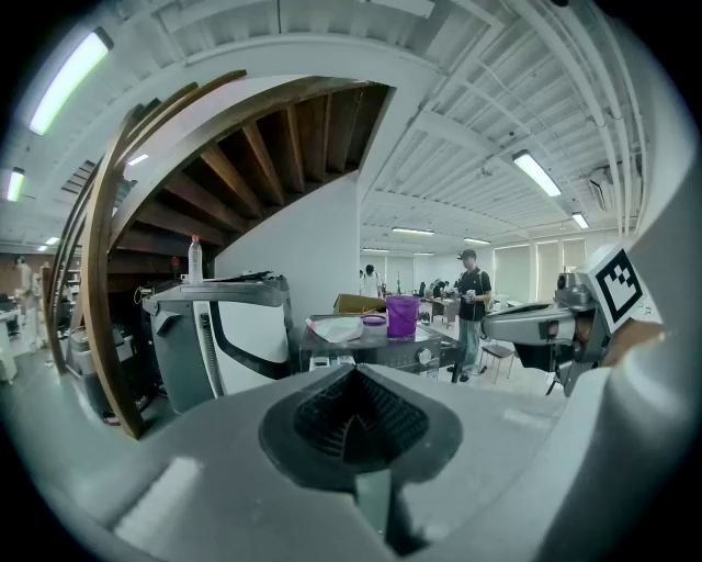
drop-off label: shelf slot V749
Prompt: Figure out whether pixel (462, 350) or pixel (314, 156) is nearer the camera.
Response: pixel (462, 350)

Prompt: What's the depth of pixel (237, 194) in this frame? Roughly is fine.
Response: 1.1 m

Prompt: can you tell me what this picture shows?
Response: a fisheye view of a bright white room with a curved wooden staircase, a table with a few items on it, and some people standing in the background.

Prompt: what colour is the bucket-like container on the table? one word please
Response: purple

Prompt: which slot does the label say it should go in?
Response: slot V749

Prompt: So how far away from us is pixel (418, 168) in this picture? Roughly is fine.
Response: 1.9 m

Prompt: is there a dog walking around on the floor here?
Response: no, there's no dog

Prompt: Tell me how far into the scene the spot at (324, 359) sits, measured from the camera. Roughly is fine.
Response: 0.6 m

